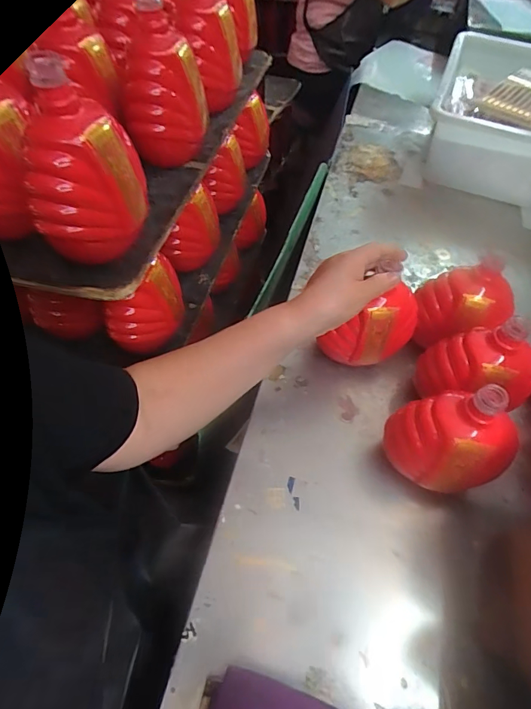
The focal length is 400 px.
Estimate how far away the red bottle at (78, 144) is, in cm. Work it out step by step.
Edge pixels: (60, 57), (60, 255)
Physical span ≈ 17.3 cm
Span in the image = 255 - 57 = 198 px
Distance = focal length · physical span / span in the image = 400 · 17.3 / 198 = 34.9 cm
